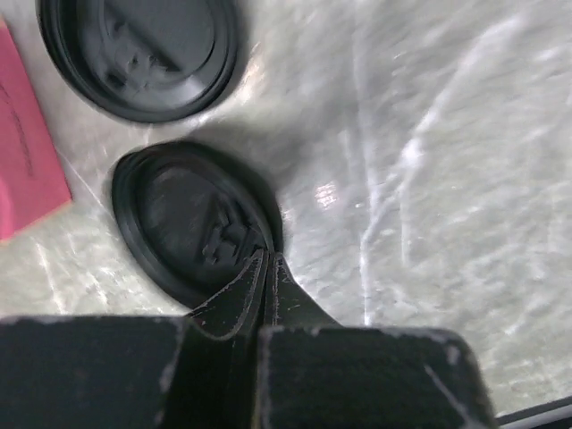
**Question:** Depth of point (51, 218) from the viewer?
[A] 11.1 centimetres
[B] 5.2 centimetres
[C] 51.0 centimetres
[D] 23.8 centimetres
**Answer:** D

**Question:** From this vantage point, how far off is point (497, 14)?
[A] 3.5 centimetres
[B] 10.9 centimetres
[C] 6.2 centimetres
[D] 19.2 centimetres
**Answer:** D

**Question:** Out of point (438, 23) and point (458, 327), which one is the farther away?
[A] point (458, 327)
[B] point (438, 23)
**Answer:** A

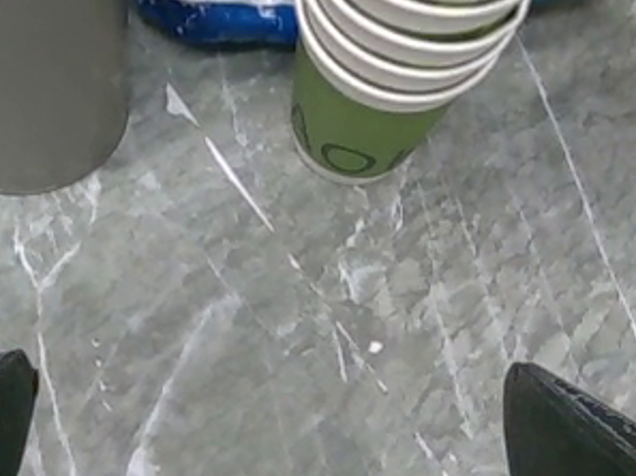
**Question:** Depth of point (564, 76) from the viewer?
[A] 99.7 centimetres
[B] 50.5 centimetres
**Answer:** B

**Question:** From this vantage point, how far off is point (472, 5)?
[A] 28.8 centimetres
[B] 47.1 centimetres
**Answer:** A

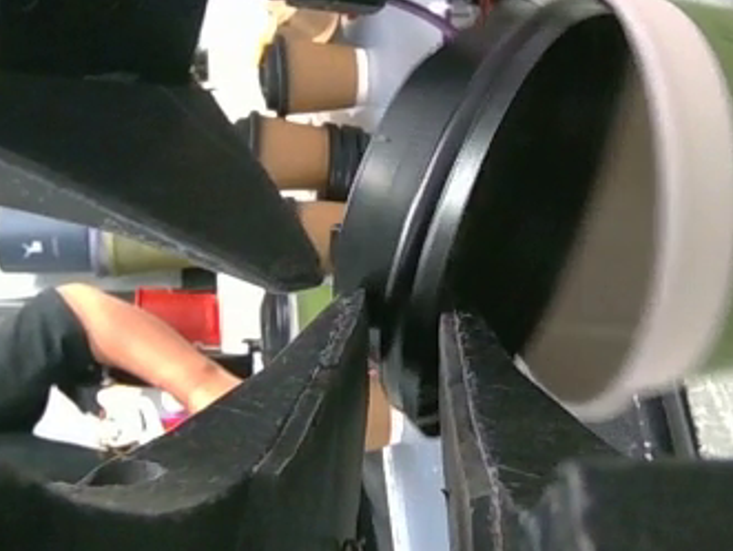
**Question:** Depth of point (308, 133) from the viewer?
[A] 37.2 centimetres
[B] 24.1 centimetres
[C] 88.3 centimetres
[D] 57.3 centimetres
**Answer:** C

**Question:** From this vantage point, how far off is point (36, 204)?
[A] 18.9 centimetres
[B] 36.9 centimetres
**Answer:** A

